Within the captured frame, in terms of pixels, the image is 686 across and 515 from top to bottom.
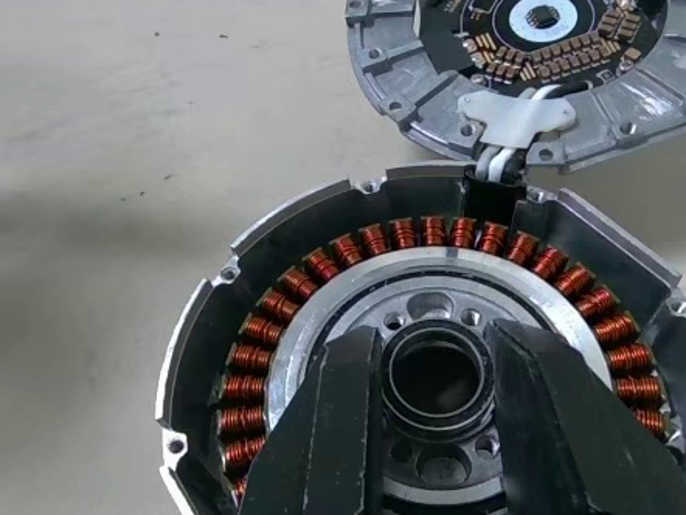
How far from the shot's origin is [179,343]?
10.9 centimetres

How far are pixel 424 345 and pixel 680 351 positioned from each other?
0.045m

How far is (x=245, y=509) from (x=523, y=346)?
0.045 m

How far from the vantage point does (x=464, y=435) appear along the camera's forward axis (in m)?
0.100

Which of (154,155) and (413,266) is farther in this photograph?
(154,155)

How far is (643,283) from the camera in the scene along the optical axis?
0.110 metres

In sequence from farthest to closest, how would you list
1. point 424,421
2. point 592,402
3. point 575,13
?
point 575,13 → point 424,421 → point 592,402

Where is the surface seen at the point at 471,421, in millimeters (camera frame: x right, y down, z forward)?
(21, 27, 100)

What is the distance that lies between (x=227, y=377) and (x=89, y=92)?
0.125 meters

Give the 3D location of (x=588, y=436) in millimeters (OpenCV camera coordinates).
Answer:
(28, 20, 68)

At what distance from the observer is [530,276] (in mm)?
108

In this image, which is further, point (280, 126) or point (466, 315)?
point (280, 126)

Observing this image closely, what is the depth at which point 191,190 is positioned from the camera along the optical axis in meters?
0.168

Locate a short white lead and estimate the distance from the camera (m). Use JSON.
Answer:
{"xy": [503, 140], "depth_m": 0.123}

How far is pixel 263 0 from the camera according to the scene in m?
0.213

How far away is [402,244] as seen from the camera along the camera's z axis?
11.5 centimetres

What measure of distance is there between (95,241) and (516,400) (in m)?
0.119

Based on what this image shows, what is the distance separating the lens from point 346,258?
0.114 m
